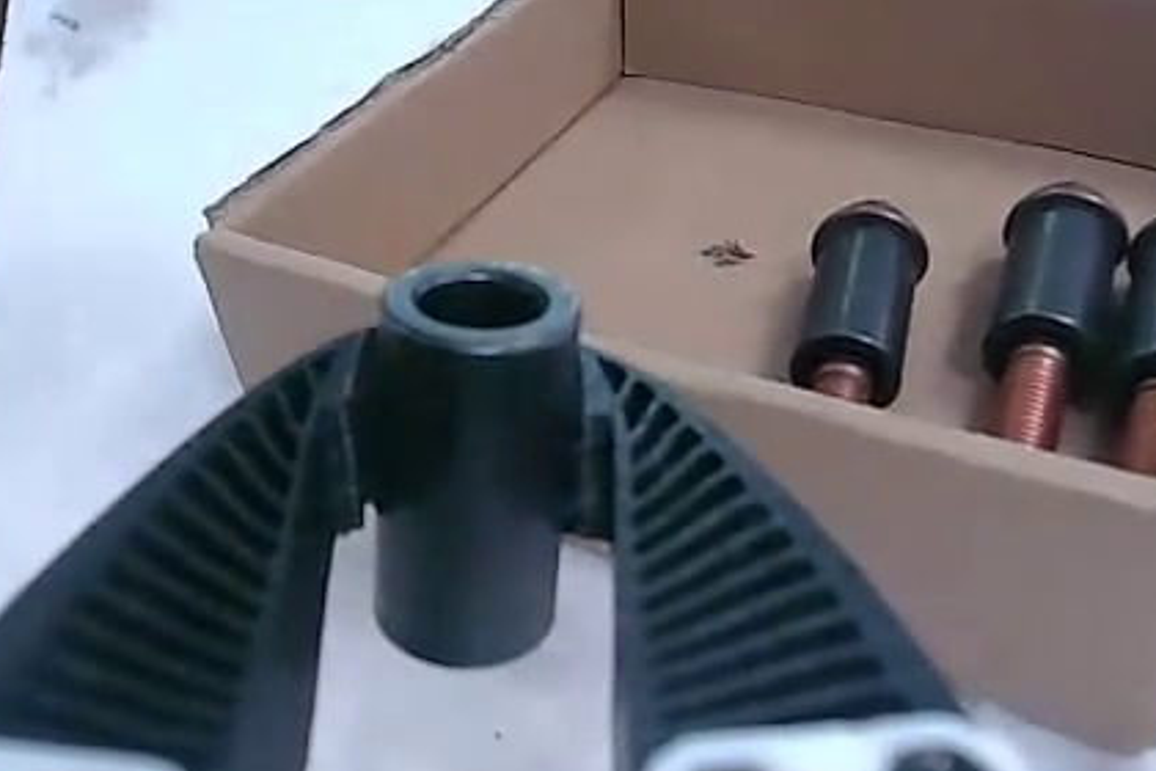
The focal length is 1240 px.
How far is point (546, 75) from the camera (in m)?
0.285
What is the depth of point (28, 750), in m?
0.077
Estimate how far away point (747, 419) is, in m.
0.157
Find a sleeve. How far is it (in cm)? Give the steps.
Location: (472, 519)
Edge pixels: (467, 265), (467, 667)
Apparent span = 667 - 265 = 402 px
Physical span: about 4.0 cm
Depth = focal length * physical span / apparent span = 1240 * 4.0 / 402 = 12.3 cm
